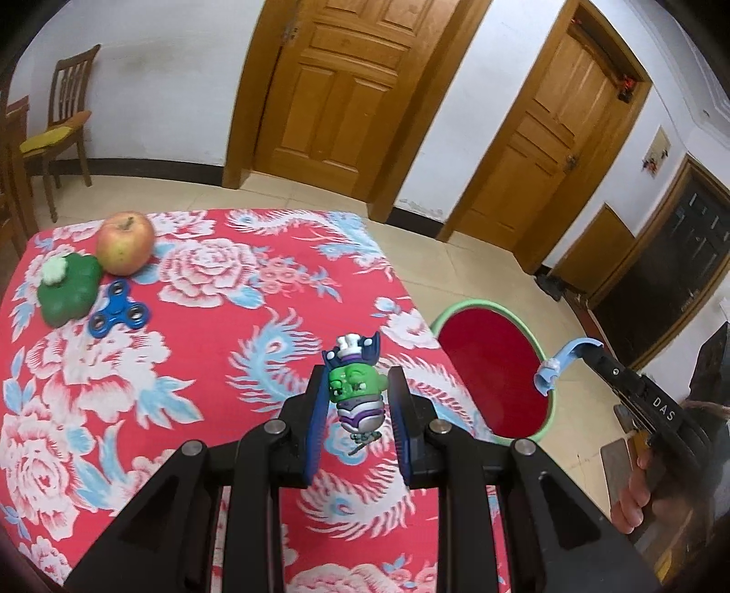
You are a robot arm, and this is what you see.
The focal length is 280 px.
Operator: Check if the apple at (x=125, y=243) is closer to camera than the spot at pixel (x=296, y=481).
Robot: No.
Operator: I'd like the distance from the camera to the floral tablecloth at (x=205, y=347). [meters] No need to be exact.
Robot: Approx. 0.22 meters.
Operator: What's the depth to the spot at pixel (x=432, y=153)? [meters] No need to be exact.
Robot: Approx. 1.30 meters.
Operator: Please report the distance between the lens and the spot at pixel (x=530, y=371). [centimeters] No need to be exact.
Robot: Approx. 42 centimeters.
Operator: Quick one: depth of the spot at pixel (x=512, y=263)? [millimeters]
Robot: Approx. 1954 millimeters.
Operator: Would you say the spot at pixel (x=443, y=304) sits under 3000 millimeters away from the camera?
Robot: Yes.
